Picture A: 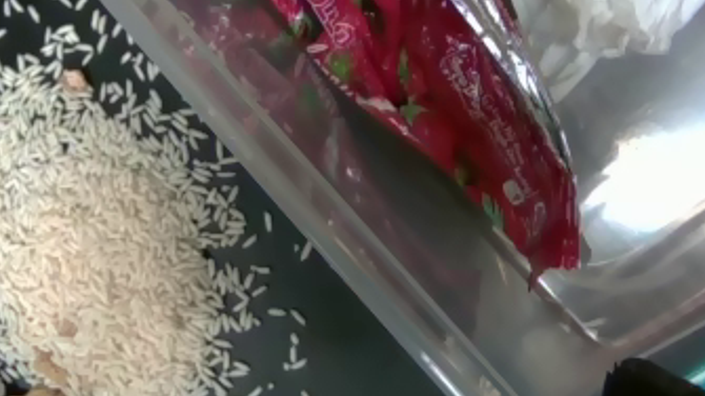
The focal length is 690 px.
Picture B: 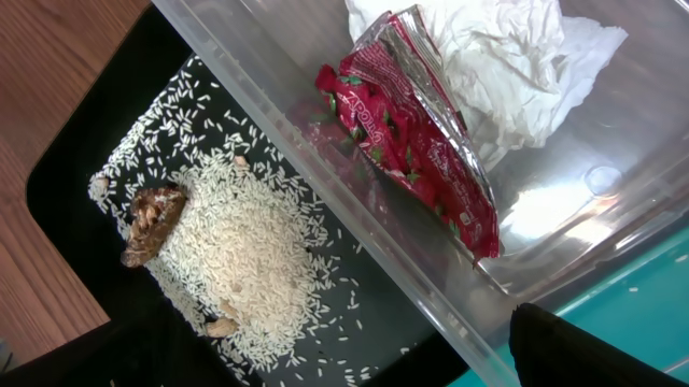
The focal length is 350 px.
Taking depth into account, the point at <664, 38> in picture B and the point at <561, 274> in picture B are 13.2 centimeters apart.
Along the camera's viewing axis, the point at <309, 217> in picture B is 23.2 centimeters out.
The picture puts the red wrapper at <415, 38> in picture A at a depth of 16.8 centimeters.
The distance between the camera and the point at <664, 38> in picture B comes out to 17.5 centimeters.
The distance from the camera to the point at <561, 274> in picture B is 19.2 centimeters.
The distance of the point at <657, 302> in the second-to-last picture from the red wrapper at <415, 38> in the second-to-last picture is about 10.8 centimeters.
